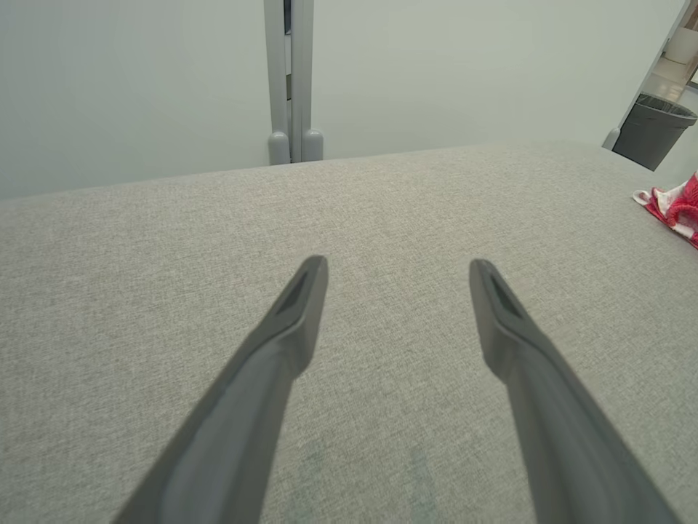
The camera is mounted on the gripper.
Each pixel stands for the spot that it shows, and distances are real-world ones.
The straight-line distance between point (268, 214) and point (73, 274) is 0.13 meters.
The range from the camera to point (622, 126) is 1.01 meters.
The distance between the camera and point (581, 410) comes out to 0.06 meters.
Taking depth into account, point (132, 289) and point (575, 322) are 0.29 meters apart.
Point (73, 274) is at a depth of 0.23 meters.
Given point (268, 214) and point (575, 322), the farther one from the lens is point (268, 214).
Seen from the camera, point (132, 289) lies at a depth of 0.22 meters.
